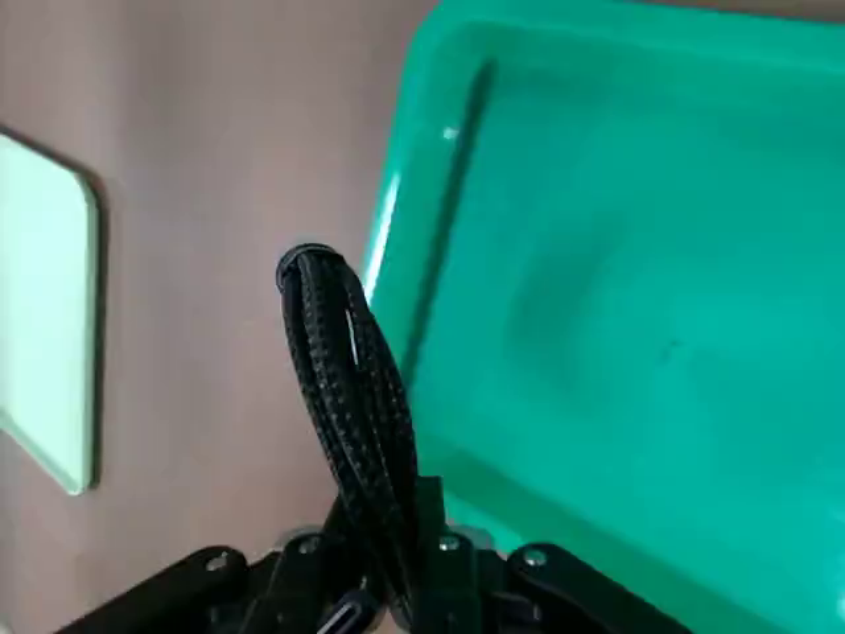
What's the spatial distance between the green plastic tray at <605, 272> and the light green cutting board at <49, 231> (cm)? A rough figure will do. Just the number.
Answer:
55
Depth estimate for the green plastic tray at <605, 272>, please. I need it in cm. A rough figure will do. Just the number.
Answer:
25
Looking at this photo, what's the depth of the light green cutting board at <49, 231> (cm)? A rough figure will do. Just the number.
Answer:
52
